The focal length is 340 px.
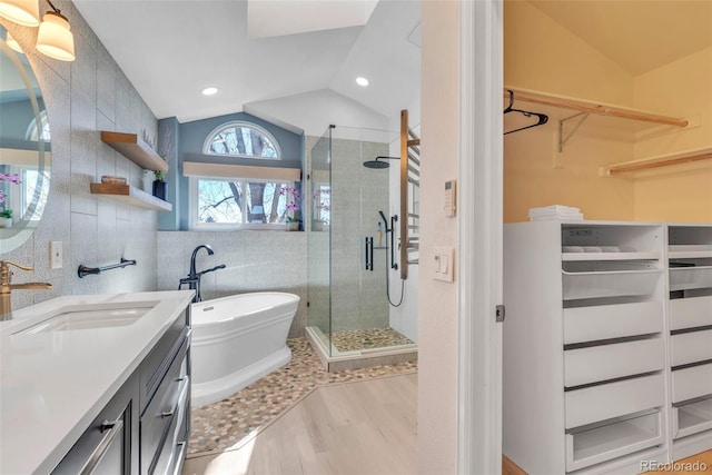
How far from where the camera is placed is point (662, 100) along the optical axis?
210 centimetres

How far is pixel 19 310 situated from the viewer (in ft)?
4.08

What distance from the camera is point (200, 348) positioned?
243 cm

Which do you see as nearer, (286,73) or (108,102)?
(108,102)

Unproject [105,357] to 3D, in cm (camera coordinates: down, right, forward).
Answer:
(29, -60, 80)

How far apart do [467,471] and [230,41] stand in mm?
2828

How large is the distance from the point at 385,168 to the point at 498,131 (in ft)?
8.29

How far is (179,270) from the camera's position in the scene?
3.49 m

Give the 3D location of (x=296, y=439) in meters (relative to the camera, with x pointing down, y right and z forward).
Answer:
(1.18, -0.35, 1.95)

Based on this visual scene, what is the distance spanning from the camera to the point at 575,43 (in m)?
1.94

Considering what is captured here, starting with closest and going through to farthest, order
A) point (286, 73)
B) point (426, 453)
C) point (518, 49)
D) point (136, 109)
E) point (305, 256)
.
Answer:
point (426, 453), point (518, 49), point (136, 109), point (286, 73), point (305, 256)

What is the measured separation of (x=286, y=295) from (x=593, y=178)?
2815mm

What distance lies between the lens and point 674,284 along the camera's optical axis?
5.81 ft

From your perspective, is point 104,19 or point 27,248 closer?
point 27,248

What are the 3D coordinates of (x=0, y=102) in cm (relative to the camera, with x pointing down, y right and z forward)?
(-48, -127, 119)

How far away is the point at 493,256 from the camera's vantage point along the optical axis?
1115 millimetres

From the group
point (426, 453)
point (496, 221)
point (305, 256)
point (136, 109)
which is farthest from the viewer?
point (305, 256)

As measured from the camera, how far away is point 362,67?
3393 millimetres

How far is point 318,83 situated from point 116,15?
7.38 ft

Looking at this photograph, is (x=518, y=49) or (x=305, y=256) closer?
(x=518, y=49)

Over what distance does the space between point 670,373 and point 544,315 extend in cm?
79

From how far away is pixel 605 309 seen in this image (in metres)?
1.50

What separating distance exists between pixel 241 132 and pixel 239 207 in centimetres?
89
